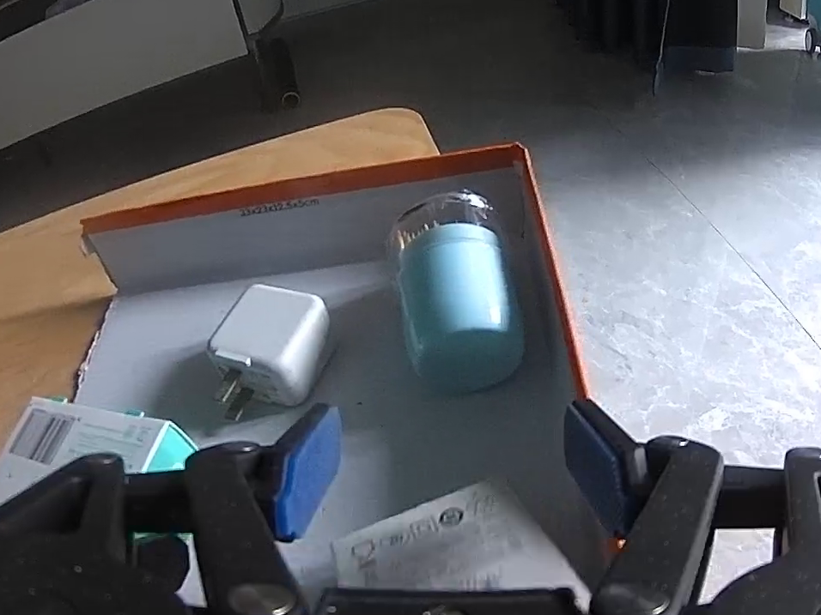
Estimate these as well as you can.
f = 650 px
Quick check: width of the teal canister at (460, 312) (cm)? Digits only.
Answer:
4.3
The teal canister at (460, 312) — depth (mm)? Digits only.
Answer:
218
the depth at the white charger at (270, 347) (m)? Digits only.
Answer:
0.236
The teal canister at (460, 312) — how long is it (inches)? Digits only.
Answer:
3.1
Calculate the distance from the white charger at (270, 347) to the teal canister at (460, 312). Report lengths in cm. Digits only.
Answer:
7.5
